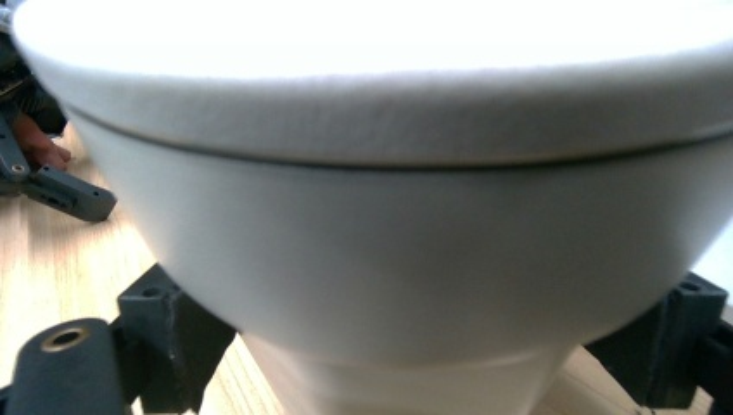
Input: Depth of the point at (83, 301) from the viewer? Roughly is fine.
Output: 19 cm, roughly.
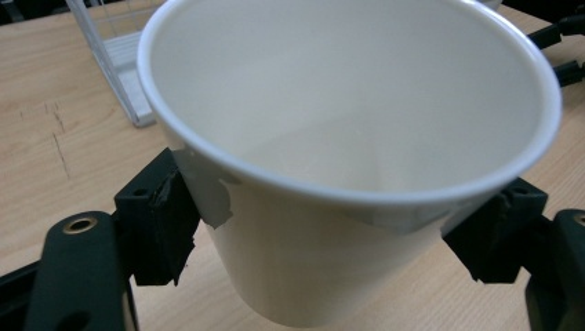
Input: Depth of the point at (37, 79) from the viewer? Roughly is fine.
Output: 31 cm, roughly.
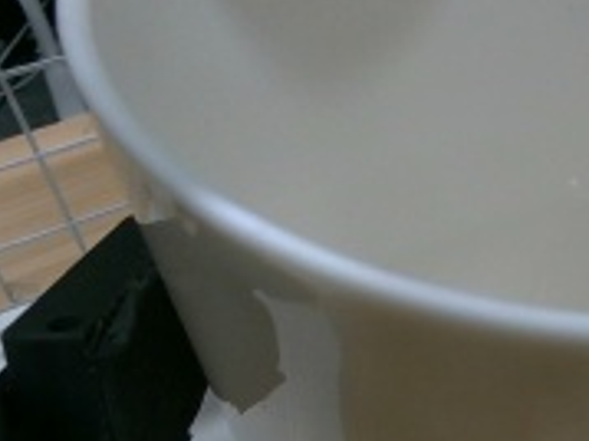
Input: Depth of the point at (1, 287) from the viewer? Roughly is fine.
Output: 27 cm, roughly.
